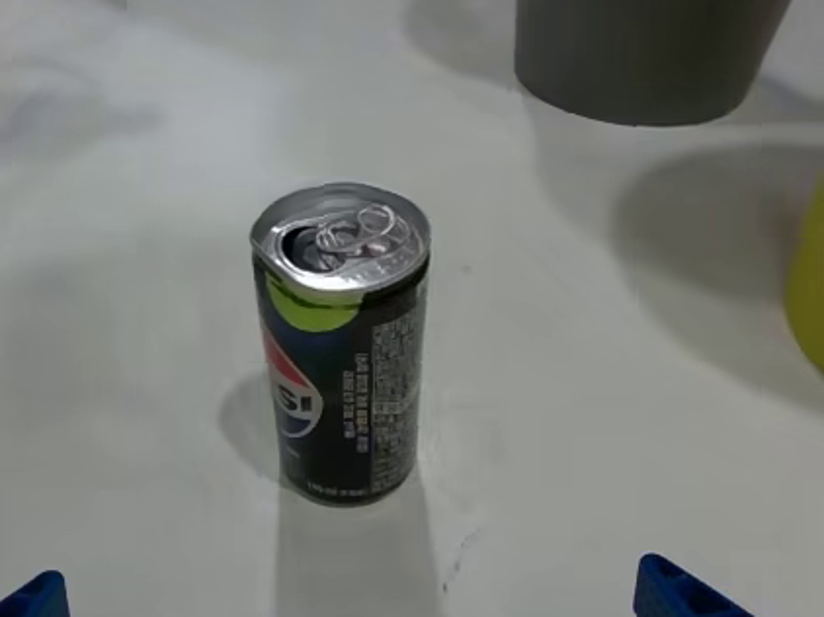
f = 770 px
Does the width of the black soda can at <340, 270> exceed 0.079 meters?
No
